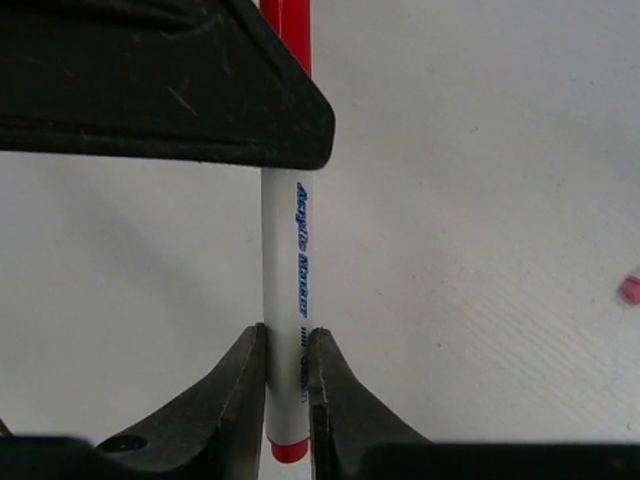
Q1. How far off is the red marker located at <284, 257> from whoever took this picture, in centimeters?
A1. 13.7 cm from the camera.

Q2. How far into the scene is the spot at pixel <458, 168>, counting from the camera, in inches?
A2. The camera is 11.3 in from the spot at pixel <458, 168>.

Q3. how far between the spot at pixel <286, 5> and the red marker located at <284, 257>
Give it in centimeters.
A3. Estimated: 5.8 cm.

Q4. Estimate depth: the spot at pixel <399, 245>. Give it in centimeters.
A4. Around 28.3 cm.

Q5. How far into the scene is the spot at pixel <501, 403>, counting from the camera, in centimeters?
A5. 25.1 cm from the camera.

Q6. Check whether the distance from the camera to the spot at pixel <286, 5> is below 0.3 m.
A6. yes

